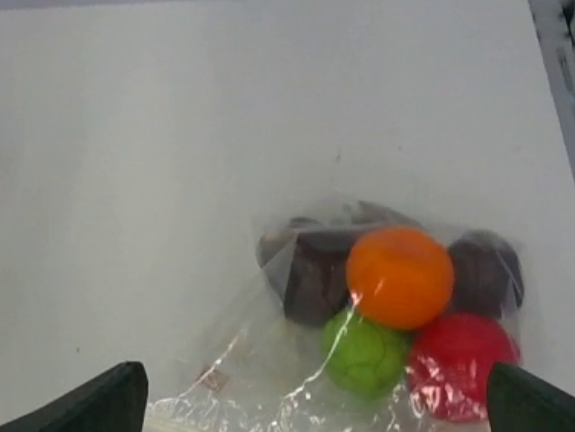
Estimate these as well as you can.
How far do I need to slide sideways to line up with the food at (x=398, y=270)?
5.4 centimetres to the right.
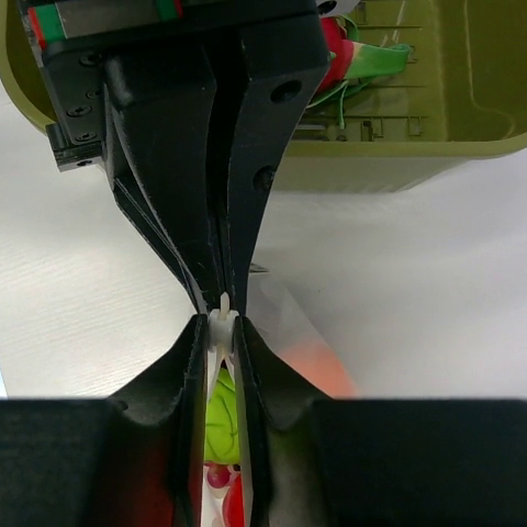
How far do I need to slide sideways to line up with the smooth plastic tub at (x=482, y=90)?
22.9 centimetres to the right.
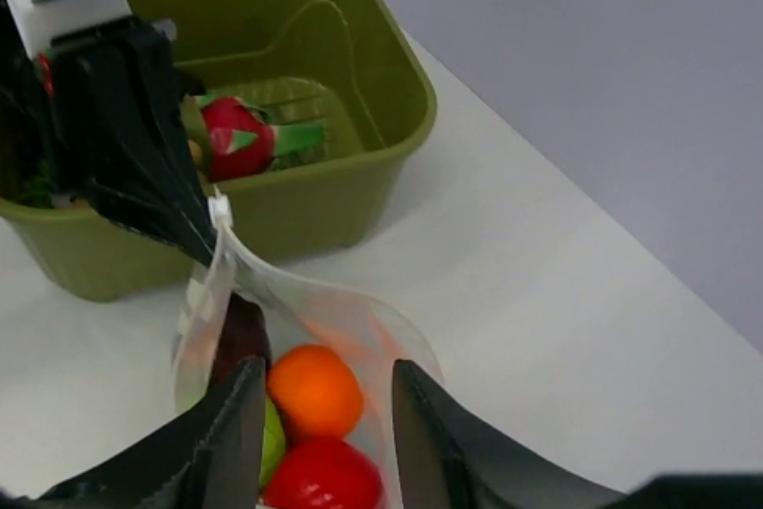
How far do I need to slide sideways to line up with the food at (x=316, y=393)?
1.0 centimetres to the left.
